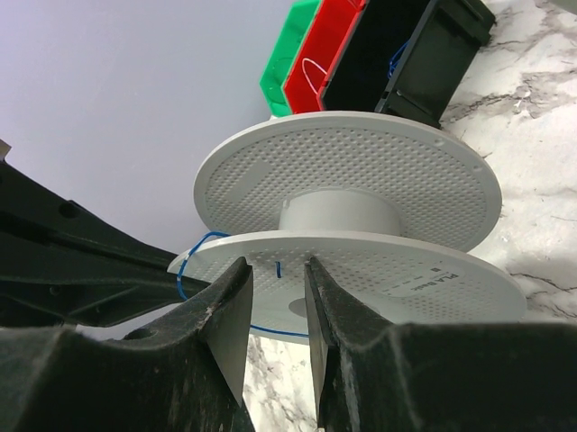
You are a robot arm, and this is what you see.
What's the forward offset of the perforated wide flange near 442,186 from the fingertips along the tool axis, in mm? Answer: 46 millimeters or so.
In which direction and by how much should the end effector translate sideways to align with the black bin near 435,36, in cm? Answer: Something like 13.4 centimeters right.
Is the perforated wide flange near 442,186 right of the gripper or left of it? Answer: Right, no doubt.
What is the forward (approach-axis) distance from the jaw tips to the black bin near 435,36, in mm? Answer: 239 millimeters ahead.
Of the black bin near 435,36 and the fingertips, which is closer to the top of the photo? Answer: The black bin near 435,36 is nearer the top of the photo than the fingertips.
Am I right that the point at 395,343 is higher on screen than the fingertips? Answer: No.
